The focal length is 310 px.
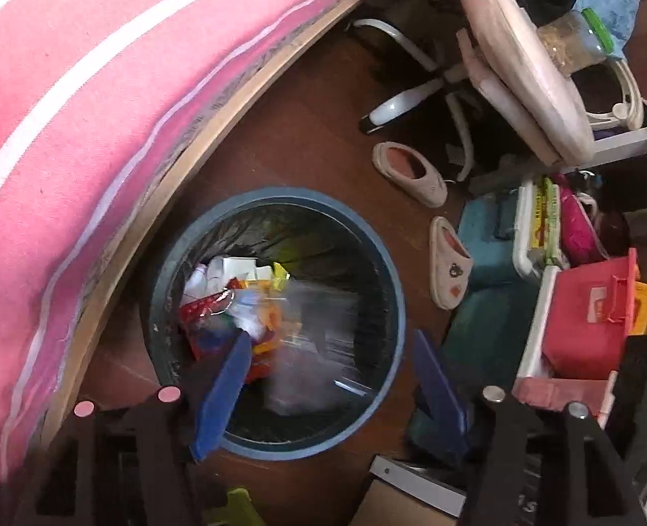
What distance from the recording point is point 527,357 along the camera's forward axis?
53.0cm

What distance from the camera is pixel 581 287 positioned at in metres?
0.493

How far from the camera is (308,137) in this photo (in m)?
0.659

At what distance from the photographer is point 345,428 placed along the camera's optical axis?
302 millimetres

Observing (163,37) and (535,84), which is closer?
(163,37)

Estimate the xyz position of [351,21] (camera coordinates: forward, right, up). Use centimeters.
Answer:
(73.3, 8.1, 72.9)

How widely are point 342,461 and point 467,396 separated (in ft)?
2.284

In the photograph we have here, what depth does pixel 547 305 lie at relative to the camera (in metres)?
0.553

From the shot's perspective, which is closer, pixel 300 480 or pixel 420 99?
pixel 300 480

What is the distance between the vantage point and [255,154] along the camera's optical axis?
0.594 meters

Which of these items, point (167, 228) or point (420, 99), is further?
point (420, 99)

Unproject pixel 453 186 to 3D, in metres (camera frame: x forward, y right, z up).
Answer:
(0.898, 0.408, 0.238)

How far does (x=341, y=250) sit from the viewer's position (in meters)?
0.374

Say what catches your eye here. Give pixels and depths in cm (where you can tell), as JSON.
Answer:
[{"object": "white swivel chair", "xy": [520, 77], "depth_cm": 36.9}, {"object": "red box", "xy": [591, 315], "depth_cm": 44.1}, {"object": "round blue trash bin", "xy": [387, 279], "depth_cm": 34.8}, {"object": "teal box", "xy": [485, 249], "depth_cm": 76.8}, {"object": "clear plastic bag", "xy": [318, 345]}, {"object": "pink striped bed", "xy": [56, 102]}]

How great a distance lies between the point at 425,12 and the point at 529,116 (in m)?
0.609

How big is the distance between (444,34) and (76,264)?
1060mm

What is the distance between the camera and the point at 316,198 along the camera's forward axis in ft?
1.006

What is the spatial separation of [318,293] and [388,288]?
0.139m
